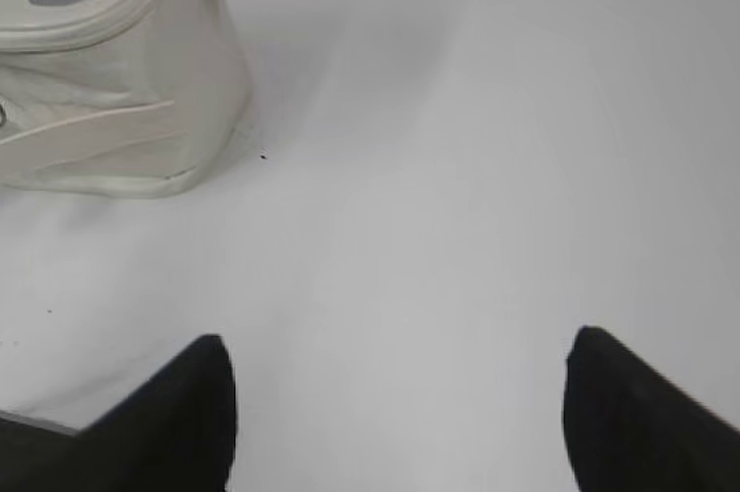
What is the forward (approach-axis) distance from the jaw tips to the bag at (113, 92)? 24.3 cm
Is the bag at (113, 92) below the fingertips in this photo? no
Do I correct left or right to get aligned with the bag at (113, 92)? left
